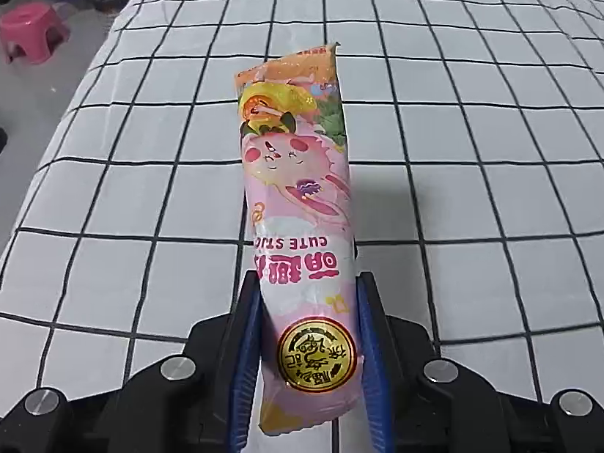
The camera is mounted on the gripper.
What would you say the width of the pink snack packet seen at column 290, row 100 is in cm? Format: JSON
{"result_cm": 2.7}
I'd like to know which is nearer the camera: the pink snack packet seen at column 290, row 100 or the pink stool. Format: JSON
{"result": "pink snack packet"}
